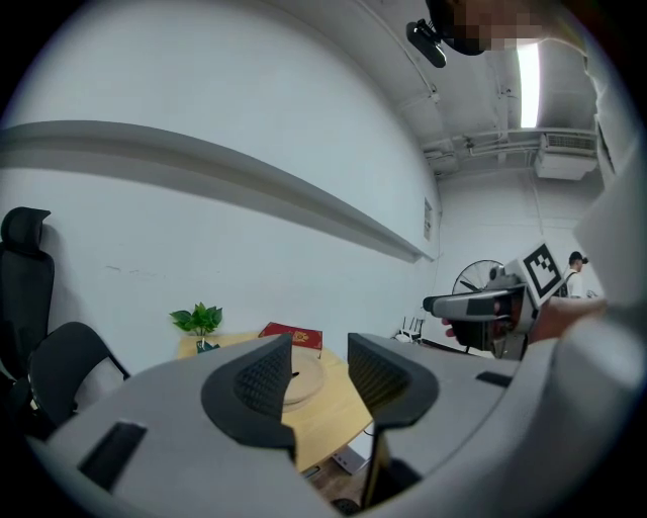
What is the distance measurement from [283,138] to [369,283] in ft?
3.985

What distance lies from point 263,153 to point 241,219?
302 millimetres

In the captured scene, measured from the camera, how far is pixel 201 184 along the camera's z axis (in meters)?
0.512

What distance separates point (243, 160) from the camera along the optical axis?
1.678 ft

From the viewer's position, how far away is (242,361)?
0.228 feet

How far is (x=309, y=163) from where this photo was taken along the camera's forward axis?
66.2cm

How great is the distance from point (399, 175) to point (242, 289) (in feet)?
5.331

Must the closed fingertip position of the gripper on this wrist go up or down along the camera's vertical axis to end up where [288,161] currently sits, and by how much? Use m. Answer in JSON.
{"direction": "up", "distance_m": 0.475}

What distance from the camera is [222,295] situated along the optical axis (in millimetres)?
607

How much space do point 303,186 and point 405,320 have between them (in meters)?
2.251

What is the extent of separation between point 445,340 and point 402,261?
1.799 m

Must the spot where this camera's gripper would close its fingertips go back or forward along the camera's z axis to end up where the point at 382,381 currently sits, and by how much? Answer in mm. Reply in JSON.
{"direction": "back", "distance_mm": 41}

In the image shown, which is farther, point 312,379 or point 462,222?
point 462,222

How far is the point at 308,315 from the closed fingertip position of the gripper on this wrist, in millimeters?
862

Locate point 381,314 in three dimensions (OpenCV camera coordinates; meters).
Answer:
(0.618, 0.594, 1.506)

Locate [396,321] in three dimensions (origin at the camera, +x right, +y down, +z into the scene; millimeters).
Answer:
(962, 827, 1804)

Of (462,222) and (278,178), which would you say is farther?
(462,222)

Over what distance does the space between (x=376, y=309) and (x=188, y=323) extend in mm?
1453

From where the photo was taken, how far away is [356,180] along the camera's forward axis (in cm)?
88.0

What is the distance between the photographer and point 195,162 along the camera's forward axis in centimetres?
47.6

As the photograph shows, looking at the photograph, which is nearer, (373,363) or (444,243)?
(373,363)

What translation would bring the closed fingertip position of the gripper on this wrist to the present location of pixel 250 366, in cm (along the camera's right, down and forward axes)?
(-4.8, 0.6, -4.2)

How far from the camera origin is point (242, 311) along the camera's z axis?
66.3cm

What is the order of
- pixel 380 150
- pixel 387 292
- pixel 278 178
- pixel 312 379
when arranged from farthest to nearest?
pixel 387 292
pixel 380 150
pixel 278 178
pixel 312 379

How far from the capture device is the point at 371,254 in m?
1.301

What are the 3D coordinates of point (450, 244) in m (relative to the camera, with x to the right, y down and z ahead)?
(2.302, -0.252, 2.295)

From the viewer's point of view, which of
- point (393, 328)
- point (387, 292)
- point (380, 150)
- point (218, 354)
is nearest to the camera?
point (218, 354)
